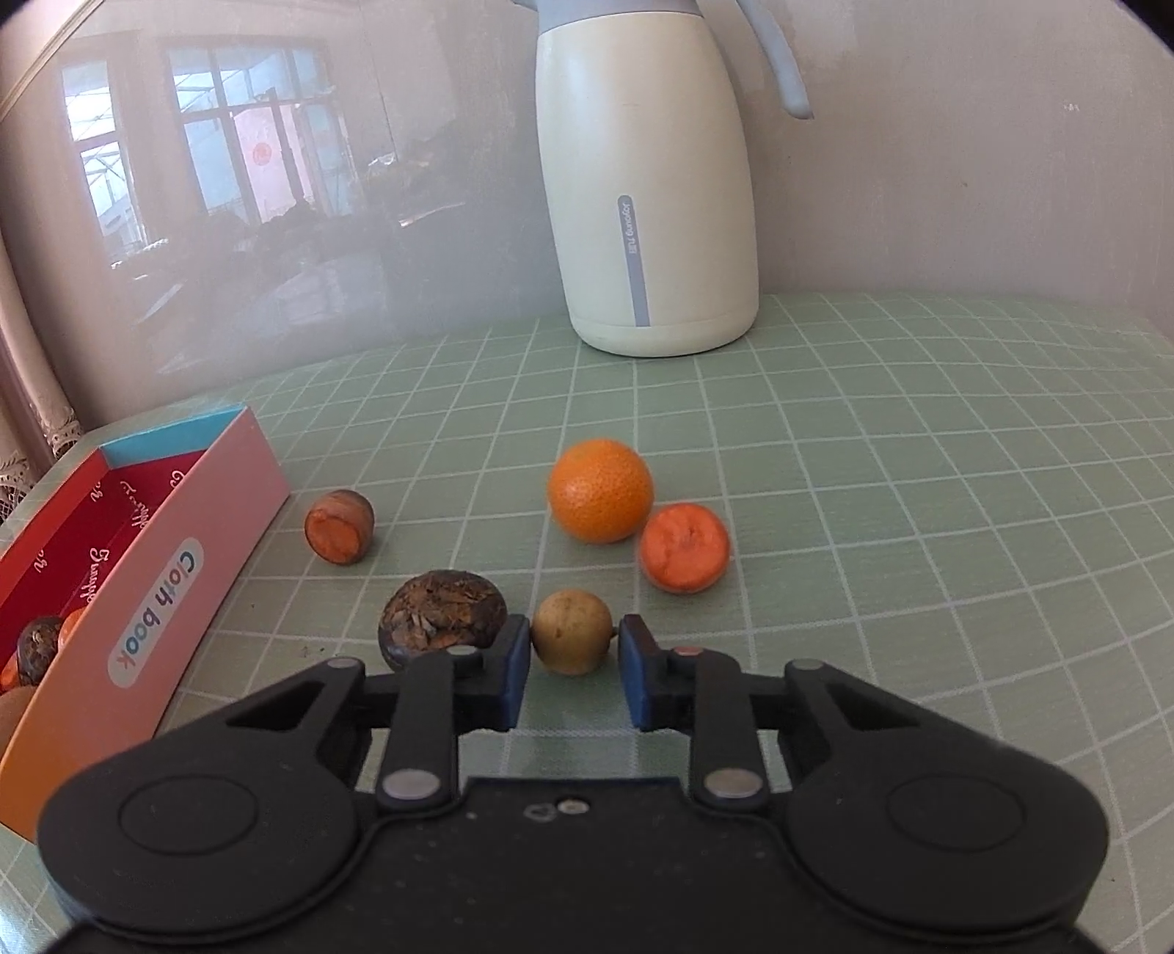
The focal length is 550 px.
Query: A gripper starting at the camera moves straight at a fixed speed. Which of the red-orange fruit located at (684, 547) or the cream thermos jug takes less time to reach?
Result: the red-orange fruit
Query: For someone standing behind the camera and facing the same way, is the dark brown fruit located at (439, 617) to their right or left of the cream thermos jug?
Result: left
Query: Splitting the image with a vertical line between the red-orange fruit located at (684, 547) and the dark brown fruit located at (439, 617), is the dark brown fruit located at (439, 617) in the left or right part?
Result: left
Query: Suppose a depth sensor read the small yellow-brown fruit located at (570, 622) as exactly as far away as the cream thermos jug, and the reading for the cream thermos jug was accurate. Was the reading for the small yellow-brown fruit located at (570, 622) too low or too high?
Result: too high
